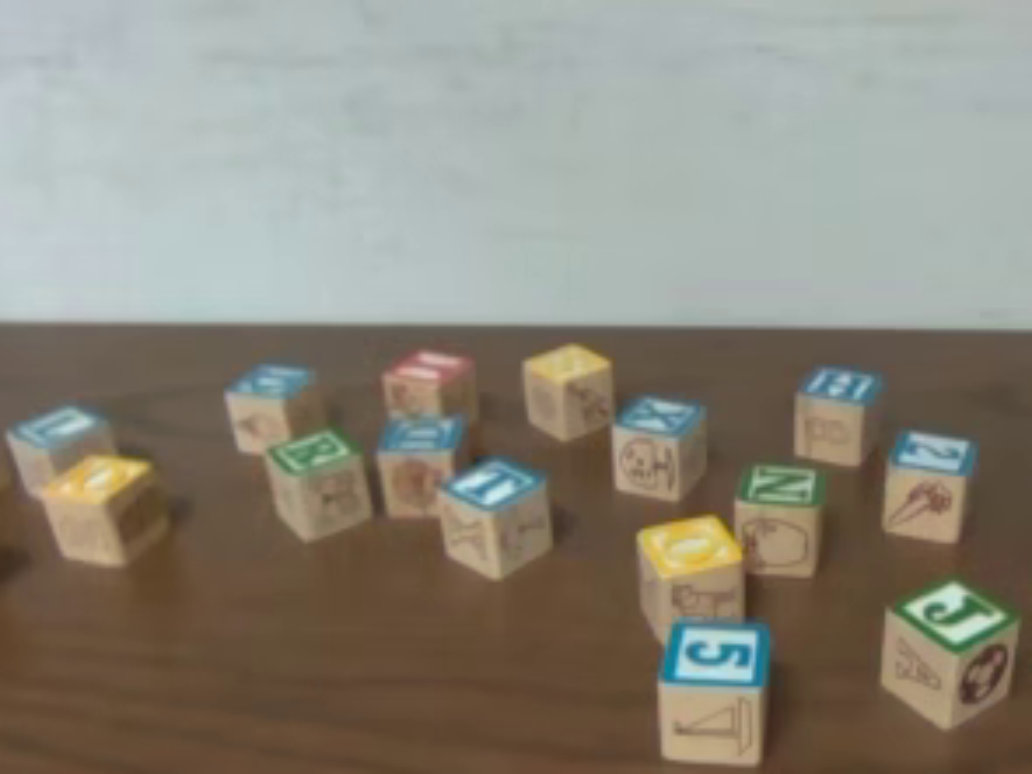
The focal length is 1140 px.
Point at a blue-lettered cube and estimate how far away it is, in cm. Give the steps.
Pixel: (495, 502)
Endpoints: (487, 460), (503, 575)
Span in the image = √((503 − 487)² + (575 − 460)²) = 116 px
Actual span ≈ 4.4 cm
Depth = focal length × actual span ÷ span in the image = 1140 × 4.4 ÷ 116 = 43.2 cm
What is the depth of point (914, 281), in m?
0.599
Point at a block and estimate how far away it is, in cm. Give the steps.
Pixel: (953, 628)
Endpoints: (949, 583), (949, 726)
Span in the image = 726 − 583 = 143 px
Actual span ≈ 4.5 cm
Depth = focal length × actual span ÷ span in the image = 1140 × 4.5 ÷ 143 = 35.9 cm
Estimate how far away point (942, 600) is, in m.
0.357
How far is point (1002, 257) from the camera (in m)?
0.588
